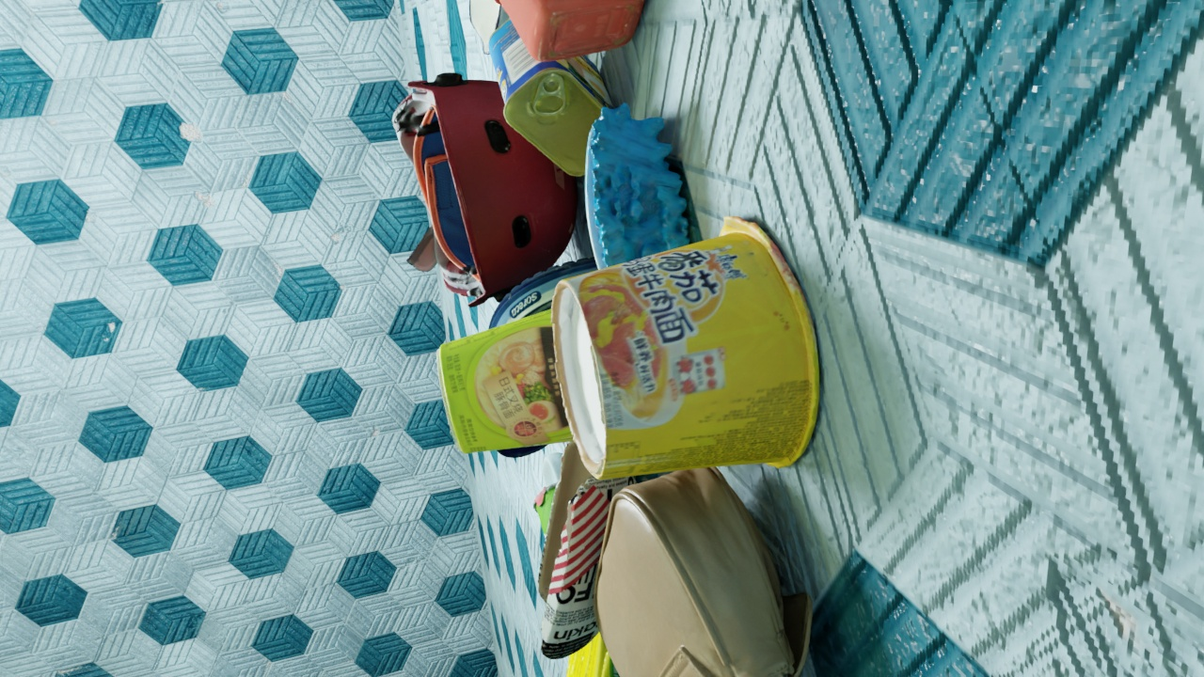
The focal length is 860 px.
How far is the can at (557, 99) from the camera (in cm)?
64.3
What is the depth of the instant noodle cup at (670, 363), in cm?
47.5
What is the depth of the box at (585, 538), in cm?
65.0
